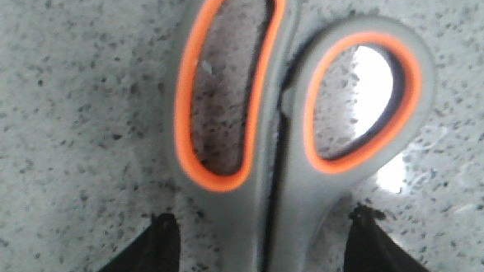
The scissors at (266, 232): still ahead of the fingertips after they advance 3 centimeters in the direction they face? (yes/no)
no
